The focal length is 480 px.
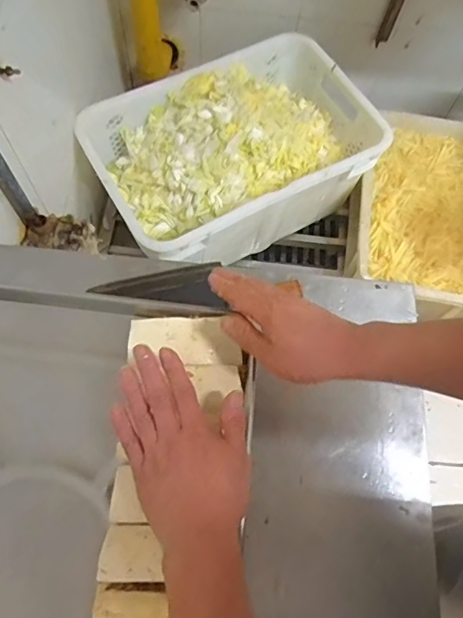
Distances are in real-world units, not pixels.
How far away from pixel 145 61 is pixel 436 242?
984 millimetres

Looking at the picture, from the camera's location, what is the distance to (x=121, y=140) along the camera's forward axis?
1.26 meters

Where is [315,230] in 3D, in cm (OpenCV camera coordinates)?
(28.8, -27.0, 163.8)

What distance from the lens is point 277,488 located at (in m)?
0.64

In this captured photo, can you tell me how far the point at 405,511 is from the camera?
24.75 inches

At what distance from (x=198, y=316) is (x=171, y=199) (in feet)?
2.47

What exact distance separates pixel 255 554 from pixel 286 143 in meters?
0.96

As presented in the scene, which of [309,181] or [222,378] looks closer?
[222,378]

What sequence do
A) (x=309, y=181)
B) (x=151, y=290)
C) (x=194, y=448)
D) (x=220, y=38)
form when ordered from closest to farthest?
(x=194, y=448) < (x=151, y=290) < (x=309, y=181) < (x=220, y=38)

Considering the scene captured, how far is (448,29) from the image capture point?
146.7 cm

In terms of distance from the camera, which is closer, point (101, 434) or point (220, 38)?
point (101, 434)

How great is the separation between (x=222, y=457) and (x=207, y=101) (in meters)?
1.01

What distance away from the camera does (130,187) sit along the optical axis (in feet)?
4.15

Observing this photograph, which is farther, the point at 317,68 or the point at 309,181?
the point at 317,68

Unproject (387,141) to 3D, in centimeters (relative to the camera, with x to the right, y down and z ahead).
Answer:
(38.0, -40.8, 116.2)

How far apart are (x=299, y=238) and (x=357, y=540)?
1.01 meters

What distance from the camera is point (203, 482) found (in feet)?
1.36

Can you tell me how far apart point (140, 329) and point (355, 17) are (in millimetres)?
1358

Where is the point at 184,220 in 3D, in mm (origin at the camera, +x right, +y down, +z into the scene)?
(-120, -227, 1219)

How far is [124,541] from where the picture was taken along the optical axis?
469mm

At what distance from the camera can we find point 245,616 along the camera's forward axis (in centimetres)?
33.8

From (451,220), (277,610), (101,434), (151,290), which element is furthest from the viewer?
(451,220)

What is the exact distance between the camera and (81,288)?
71.9 centimetres
